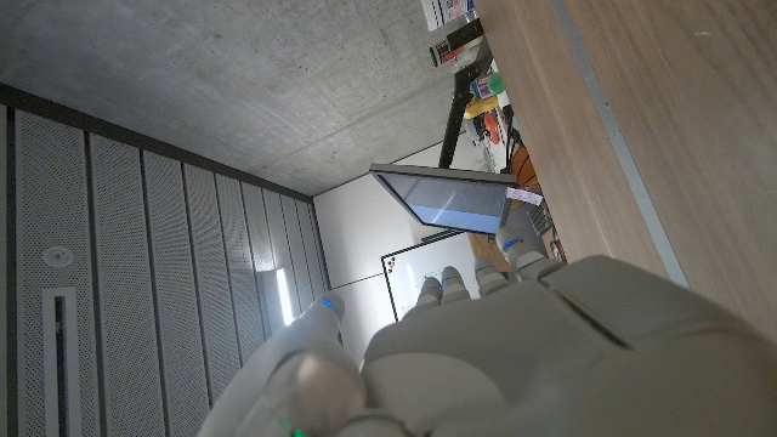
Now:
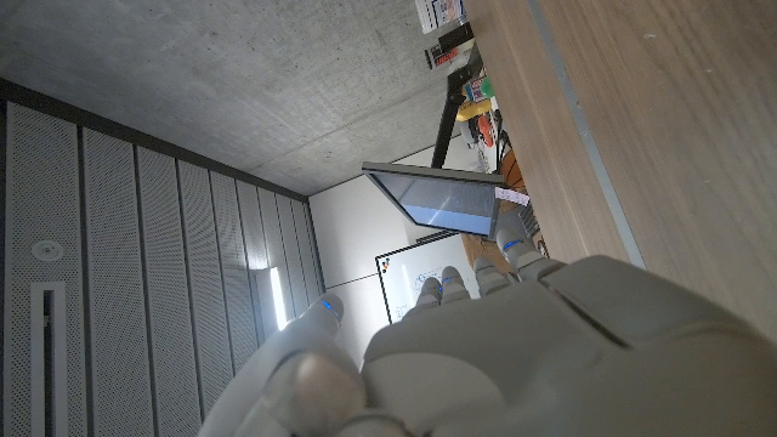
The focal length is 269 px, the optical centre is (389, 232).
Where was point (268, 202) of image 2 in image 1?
[273, 203]
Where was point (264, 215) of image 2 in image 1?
[269, 216]
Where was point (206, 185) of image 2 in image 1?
[213, 188]
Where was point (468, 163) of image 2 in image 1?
[473, 161]
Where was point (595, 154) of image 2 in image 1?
[626, 158]
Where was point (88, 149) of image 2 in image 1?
[95, 155]
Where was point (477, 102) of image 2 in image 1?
[484, 99]
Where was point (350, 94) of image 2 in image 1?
[354, 93]
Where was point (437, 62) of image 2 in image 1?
[442, 59]
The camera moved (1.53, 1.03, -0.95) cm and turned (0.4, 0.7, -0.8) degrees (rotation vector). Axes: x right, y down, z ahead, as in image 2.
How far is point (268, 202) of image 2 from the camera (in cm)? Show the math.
Same point in image 1: (273, 203)
Lens distortion: small
With the camera's turn undone = (273, 203) rotated by (-0.4, -0.7, 0.8) degrees = (270, 203)
Disparity in x = 270 - 268 = 2 px, too small to triangulate
Depth ≈ 215.8 cm
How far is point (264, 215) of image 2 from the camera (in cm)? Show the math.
Same point in image 1: (269, 216)
Lens distortion: small
With the camera's turn undone = (269, 216) rotated by (-0.4, -0.7, 0.8) degrees = (265, 216)
Disparity in x = 265 - 264 = 1 px, too small to triangulate
Depth ≈ 207.0 cm
